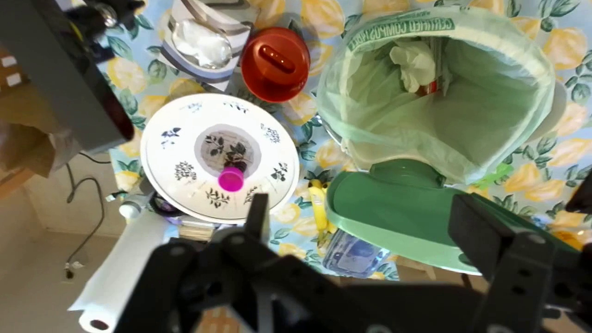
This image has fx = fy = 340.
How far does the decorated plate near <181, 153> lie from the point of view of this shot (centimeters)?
Roughly 76.4cm from the viewpoint.
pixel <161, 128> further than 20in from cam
yes
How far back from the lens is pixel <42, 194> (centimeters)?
Estimated at 206.8cm.
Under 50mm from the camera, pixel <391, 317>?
no
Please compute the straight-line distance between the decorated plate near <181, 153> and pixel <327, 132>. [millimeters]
Roughly 330mm.
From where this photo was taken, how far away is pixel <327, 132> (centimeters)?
Looks like 73.1cm.
